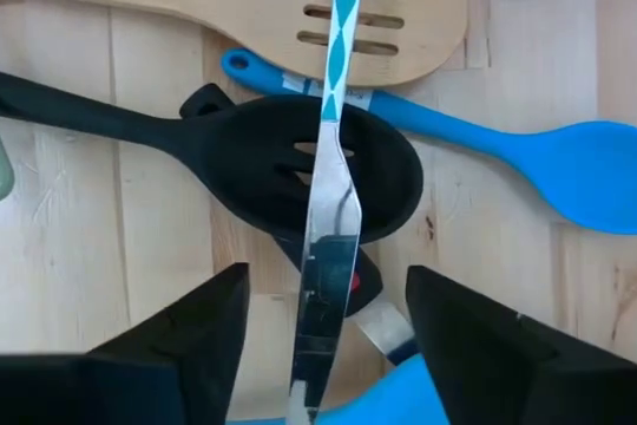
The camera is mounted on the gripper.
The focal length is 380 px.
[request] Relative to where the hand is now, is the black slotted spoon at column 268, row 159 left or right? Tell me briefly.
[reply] Looks like left.
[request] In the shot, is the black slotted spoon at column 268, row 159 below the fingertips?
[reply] No.
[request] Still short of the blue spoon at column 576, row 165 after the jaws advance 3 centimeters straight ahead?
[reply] Yes.
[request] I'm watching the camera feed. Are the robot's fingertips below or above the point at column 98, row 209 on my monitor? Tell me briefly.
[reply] The robot's fingertips appear below the point at column 98, row 209 in the photo.
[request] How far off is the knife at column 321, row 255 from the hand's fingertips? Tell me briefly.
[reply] Approximately 1.7 centimeters.
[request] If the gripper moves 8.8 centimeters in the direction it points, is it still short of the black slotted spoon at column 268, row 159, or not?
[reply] No.
